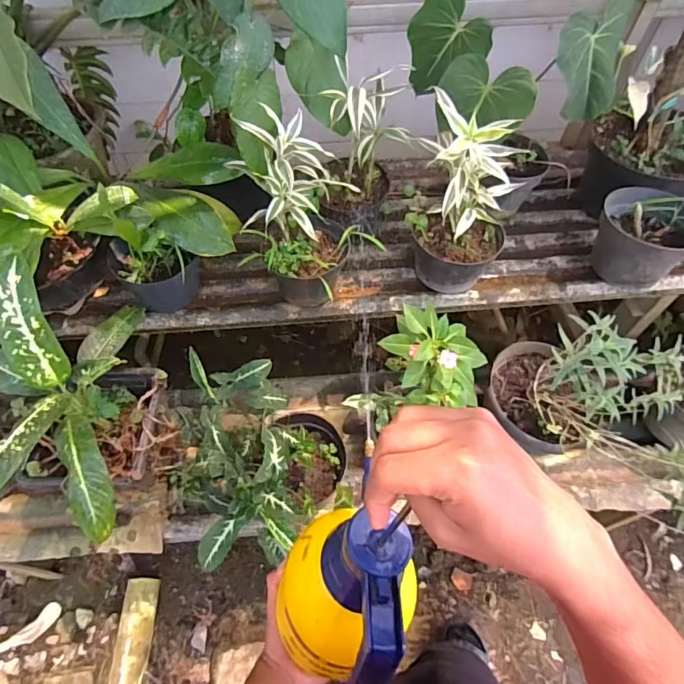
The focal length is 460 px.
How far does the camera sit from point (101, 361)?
2.606 feet

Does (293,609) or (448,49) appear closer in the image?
(293,609)

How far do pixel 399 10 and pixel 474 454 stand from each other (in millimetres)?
1054

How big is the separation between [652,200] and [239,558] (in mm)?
1456

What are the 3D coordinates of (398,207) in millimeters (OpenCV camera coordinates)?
(143, -356, 1147)

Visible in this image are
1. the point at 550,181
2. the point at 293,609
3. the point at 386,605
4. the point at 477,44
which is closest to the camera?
the point at 386,605

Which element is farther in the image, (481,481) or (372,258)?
(372,258)

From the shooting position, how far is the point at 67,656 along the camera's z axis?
1344 millimetres

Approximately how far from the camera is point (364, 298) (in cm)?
97.6

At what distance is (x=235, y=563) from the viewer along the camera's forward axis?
149.6 cm

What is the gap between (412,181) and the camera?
1169 millimetres

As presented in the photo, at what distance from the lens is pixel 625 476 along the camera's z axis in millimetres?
1102

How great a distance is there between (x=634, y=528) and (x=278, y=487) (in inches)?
49.68

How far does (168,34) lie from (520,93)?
24.60 inches

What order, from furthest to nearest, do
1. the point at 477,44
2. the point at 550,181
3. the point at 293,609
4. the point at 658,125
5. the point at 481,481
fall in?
the point at 550,181, the point at 658,125, the point at 477,44, the point at 293,609, the point at 481,481

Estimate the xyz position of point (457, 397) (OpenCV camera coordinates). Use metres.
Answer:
(0.205, 0.090, 0.847)

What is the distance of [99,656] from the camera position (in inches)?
53.08

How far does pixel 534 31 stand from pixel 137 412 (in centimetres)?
161.6

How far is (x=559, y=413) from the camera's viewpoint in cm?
96.0

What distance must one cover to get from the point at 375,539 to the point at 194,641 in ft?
4.09

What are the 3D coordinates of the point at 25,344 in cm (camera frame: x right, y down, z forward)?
(-51.4, -0.2, 72.8)

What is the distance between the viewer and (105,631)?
1.38 m
